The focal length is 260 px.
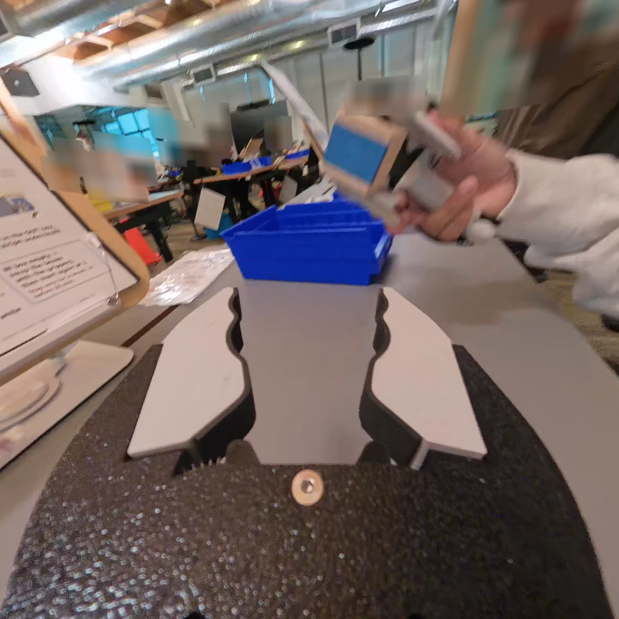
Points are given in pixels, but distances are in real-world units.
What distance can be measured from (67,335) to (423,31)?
292.48 inches

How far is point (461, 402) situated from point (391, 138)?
0.160m

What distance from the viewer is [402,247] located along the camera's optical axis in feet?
1.856

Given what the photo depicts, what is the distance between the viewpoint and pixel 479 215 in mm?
245

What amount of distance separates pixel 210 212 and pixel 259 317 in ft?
11.086

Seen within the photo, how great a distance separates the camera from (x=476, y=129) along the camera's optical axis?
22.6 cm

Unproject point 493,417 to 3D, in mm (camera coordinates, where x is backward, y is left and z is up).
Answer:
(-65, -46, -27)

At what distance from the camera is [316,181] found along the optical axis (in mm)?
4435

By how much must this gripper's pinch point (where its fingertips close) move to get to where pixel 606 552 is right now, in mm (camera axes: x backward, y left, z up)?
(-5, -169, -149)

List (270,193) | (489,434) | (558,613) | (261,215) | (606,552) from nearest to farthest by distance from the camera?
(558,613) → (489,434) → (606,552) → (261,215) → (270,193)

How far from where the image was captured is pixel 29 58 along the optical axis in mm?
4014

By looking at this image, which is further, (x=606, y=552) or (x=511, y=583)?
(x=606, y=552)

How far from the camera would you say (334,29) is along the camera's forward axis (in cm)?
493.8

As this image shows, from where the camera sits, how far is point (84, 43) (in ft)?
16.370

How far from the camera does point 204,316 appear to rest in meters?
0.102

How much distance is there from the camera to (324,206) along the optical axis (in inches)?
23.50

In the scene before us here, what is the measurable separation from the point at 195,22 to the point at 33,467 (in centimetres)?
678.1

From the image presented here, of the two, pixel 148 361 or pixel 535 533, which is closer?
pixel 535 533

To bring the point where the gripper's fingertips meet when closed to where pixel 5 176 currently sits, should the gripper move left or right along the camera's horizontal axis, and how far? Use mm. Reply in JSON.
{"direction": "left", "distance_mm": 310}

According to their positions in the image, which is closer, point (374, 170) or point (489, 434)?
point (489, 434)

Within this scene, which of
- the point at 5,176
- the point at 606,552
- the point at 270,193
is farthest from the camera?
the point at 270,193

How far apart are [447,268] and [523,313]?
0.153 meters

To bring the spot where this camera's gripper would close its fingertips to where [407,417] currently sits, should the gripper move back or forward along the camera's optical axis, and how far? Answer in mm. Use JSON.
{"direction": "back", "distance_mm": 77}

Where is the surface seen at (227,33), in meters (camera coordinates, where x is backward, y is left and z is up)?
(-4.581, 1.447, 4.865)

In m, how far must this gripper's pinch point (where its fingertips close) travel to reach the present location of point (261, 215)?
0.510

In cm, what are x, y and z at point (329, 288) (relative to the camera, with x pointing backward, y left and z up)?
(-46.0, -3.5, 3.8)

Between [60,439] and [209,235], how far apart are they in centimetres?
375.4
